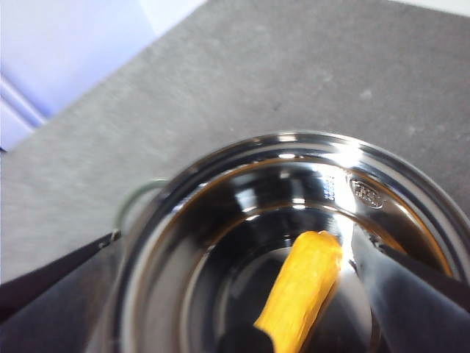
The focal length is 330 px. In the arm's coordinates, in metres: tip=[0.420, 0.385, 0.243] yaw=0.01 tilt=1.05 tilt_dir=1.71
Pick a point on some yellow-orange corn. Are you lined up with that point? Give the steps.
Yellow-orange corn: at (305, 287)
Spot straight below the gripper: (277, 323)
Offset right in the image ≈ 0.022 m
Offset up in the image ≈ 0.022 m
Image right, in the arm's axes = (cos(yaw), sin(yaw)) = (cos(0.01), sin(0.01)) = (1.000, 0.010)
Image up, in the arm's axes = (-sin(yaw), cos(yaw)) = (-0.010, 1.000)
Move = offset right · image right + offset up · image up = 0.022 · (1.000, 0.010) + 0.022 · (-0.010, 1.000) = (0.022, 0.022) m
Target = tip + move = (0.420, 0.385) + (0.022, 0.022) = (0.442, 0.407) m
Length of the move = √(0.022² + 0.022²) = 0.031 m
Lined up (within 0.02 m)? 0.031 ≥ 0.02, so no
